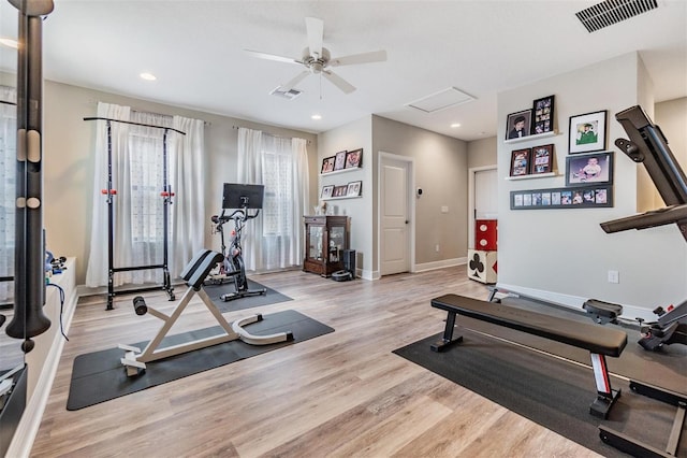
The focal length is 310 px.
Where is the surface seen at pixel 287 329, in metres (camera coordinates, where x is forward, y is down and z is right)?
(2.83, 0.91, -0.51)

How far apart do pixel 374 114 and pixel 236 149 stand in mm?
2323

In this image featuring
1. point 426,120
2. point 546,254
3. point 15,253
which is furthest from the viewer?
point 426,120

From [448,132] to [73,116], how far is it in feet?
19.0

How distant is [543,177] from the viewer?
3.67m

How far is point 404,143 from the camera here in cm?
548

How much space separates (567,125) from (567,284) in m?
1.79

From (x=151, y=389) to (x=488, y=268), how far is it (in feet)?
14.2

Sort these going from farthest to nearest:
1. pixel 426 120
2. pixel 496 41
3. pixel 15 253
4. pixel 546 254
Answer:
pixel 426 120 > pixel 546 254 > pixel 496 41 > pixel 15 253

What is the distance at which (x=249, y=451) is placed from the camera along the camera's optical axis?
4.57ft

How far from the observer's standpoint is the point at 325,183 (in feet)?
19.9

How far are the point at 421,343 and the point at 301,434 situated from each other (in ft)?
4.29

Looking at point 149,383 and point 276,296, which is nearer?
point 149,383

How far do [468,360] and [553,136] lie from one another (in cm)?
285

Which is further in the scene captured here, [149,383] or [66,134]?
[66,134]

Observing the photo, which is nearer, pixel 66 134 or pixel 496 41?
pixel 496 41

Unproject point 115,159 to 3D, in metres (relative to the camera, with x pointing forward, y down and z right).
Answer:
(4.02, -0.89, -2.93)

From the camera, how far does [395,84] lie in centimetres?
384

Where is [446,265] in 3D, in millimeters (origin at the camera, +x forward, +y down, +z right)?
(6207, 713, 2032)

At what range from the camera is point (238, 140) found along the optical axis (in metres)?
5.12

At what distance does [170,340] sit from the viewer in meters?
2.58

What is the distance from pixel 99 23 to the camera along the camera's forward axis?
2615 mm

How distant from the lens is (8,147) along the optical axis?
3.70 feet
